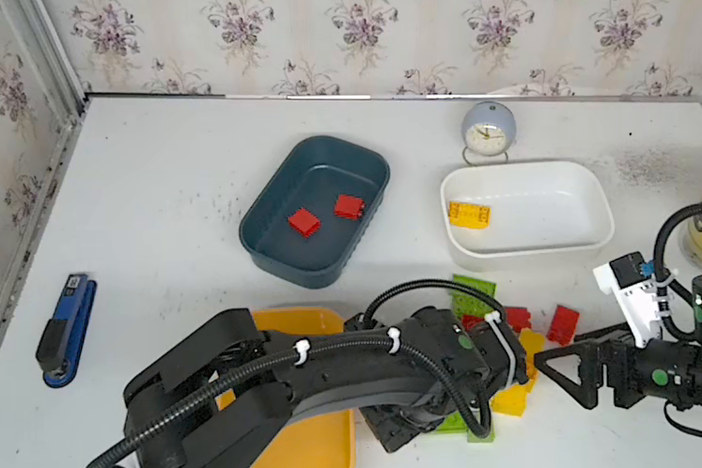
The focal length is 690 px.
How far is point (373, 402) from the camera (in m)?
0.573
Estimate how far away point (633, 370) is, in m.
0.681
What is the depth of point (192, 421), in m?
0.462
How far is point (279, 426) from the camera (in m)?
0.459
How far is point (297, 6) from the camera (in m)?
1.169
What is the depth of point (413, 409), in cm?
69.1
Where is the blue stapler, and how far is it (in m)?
(59, 350), 0.885 m
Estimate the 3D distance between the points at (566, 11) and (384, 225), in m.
0.486
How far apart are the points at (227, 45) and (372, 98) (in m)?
0.276
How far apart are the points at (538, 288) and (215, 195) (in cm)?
51.9
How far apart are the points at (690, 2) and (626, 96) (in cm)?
20.4
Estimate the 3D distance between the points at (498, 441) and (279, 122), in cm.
65.3
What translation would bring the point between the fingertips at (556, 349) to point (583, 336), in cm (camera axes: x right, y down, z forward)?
3.8, -0.7, 2.8
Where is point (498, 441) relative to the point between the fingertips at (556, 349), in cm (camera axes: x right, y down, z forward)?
-5.1, 13.8, 8.7
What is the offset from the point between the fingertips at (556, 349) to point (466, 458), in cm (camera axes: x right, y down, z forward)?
-9.2, 15.3, 7.4
